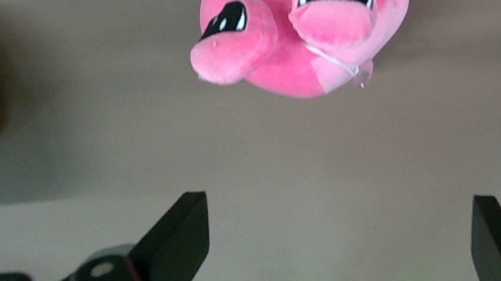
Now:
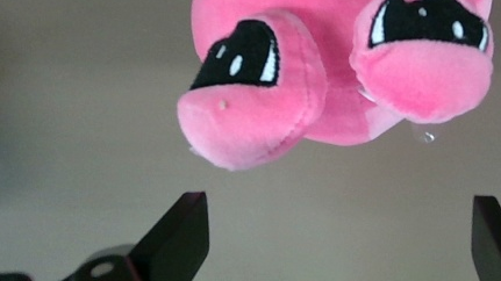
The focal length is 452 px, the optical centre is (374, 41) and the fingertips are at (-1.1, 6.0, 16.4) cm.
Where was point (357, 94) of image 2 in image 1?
[303, 48]
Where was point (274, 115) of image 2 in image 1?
[243, 45]
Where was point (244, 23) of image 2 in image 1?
[228, 4]
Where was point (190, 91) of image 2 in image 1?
[198, 43]
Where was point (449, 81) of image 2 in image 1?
[341, 20]
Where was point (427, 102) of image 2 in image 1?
[330, 34]
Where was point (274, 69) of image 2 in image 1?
[244, 22]
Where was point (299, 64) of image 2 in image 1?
[258, 19]
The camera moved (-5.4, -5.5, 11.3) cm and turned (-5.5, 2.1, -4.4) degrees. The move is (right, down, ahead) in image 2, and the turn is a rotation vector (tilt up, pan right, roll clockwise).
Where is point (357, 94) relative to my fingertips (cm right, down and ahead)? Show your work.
Same point in image 1: (303, 48)
Lens distortion: small
Corrected for the turn = (303, 48) rotated by (5.5, -2.1, 4.4) degrees = (287, -2)
Shift in y = -2 - 94 = -96 px
Pixels from centre = -2 - 41 = -43 px
Depth = (focal length * move down - pixels from centre * move ahead) / shift = (452 * (-5.5) - (-43) * 11.3) / (-96) = (-2486 - (-485.9)) / (-96) = -2000.1 / (-96) = 20.8 cm
Right of the camera = (x - centre x) * depth / focal length = (357 - 374) * 20.8 / 452 = -0.8 cm
Down from the camera = (y - centre y) * depth / focal length = (94 - 41) * 20.8 / 452 = 2.4 cm
Offset = (right, down, depth) - fingertips = (-0.8, 2.4, 20.8) - (-1.1, 6.0, 16.4) = (0.3, -3.6, 4.4) cm
Between the fingers? no
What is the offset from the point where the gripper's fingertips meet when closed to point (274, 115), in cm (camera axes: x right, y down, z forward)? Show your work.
Same point in image 1: (243, 45)
Lens distortion: small
Corrected for the turn = (243, 45) rotated by (5.5, -2.1, 4.4) degrees = (226, -10)
Shift in y = -10 - 115 = -125 px
Pixels from centre = -10 - 41 = -51 px
Depth = (focal length * move down - pixels from centre * move ahead) / shift = (452 * (-5.5) - (-51) * 11.3) / (-125) = (-2486 - (-576.3)) / (-125) = -1909.7 / (-125) = 15.3 cm
Right of the camera = (x - centre x) * depth / focal length = (274 - 374) * 15.3 / 452 = -3.4 cm
Down from the camera = (y - centre y) * depth / focal length = (115 - 41) * 15.3 / 452 = 2.5 cm
Offset = (right, down, depth) - fingertips = (-3.4, 2.5, 15.3) - (-1.1, 6.0, 16.4) = (-2.3, -3.5, -1.1) cm
Between the fingers? no
